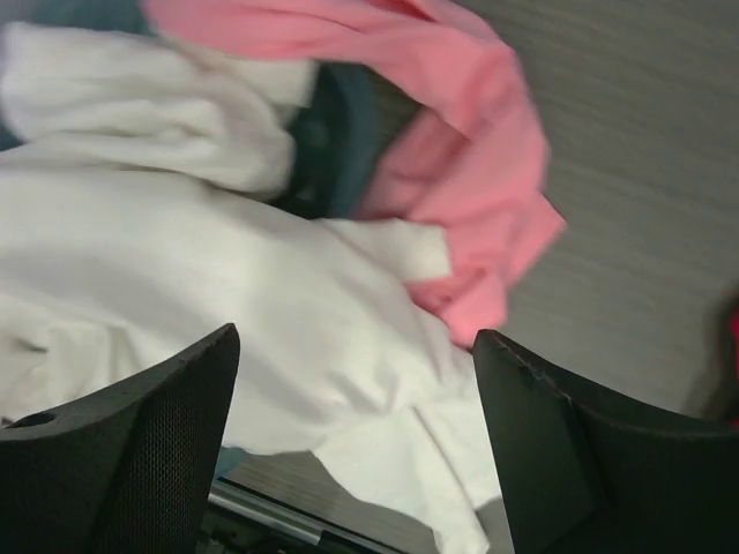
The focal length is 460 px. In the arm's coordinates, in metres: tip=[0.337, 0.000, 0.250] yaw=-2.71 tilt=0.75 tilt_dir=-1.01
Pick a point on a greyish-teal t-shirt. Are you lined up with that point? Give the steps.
Greyish-teal t-shirt: pixel (336, 139)
Where the gripper would land if it went straight down: (393, 272)
Error right in the picture ≈ -0.041 m
Error up in the picture ≈ 0.094 m
Picture right, in the arm's axes = (cos(yaw), sin(yaw)) = (cos(-2.71), sin(-2.71)) = (-0.908, -0.418)
Picture up, in the arm's axes = (-sin(yaw), cos(yaw)) = (0.418, -0.908)
Move = error right * picture right + error up * picture up = -0.041 * (-0.908, -0.418) + 0.094 * (0.418, -0.908) = (0.077, -0.068) m
New position = tip + move = (0.337, 0.000) + (0.077, -0.068) = (0.414, -0.068) m
Distance to move = sqrt(0.077^2 + (-0.068)^2) = 0.103 m
Lined up (within 0.02 m)? 0.103 >= 0.02, so no
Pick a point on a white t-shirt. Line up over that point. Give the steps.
White t-shirt: pixel (174, 290)
Where the gripper would land if it went straight down: (393, 272)
Error right in the picture ≈ -0.142 m
Error up in the picture ≈ -0.009 m
Picture right, in the arm's axes = (cos(yaw), sin(yaw)) = (cos(-2.71), sin(-2.71)) = (-0.908, -0.418)
Picture up, in the arm's axes = (-sin(yaw), cos(yaw)) = (0.418, -0.908)
Move = error right * picture right + error up * picture up = -0.142 * (-0.908, -0.418) + (-0.009) * (0.418, -0.908) = (0.125, 0.068) m
New position = tip + move = (0.337, 0.000) + (0.125, 0.068) = (0.462, 0.068) m
Distance to move = sqrt(0.125^2 + 0.068^2) = 0.142 m
Lined up before moving (within 0.02 m)? 0.142 >= 0.02, so no
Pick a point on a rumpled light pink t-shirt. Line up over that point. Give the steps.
Rumpled light pink t-shirt: pixel (462, 196)
Where the gripper would land if it went straight down: (393, 272)
Error right in the picture ≈ 0.049 m
Error up in the picture ≈ 0.053 m
Picture right, in the arm's axes = (cos(yaw), sin(yaw)) = (cos(-2.71), sin(-2.71)) = (-0.908, -0.418)
Picture up, in the arm's axes = (-sin(yaw), cos(yaw)) = (0.418, -0.908)
Move = error right * picture right + error up * picture up = 0.049 * (-0.908, -0.418) + 0.053 * (0.418, -0.908) = (-0.022, -0.069) m
New position = tip + move = (0.337, 0.000) + (-0.022, -0.069) = (0.315, -0.069) m
Distance to move = sqrt((-0.022)^2 + (-0.069)^2) = 0.072 m
Lined up before moving (within 0.02 m)? 0.072 >= 0.02, so no
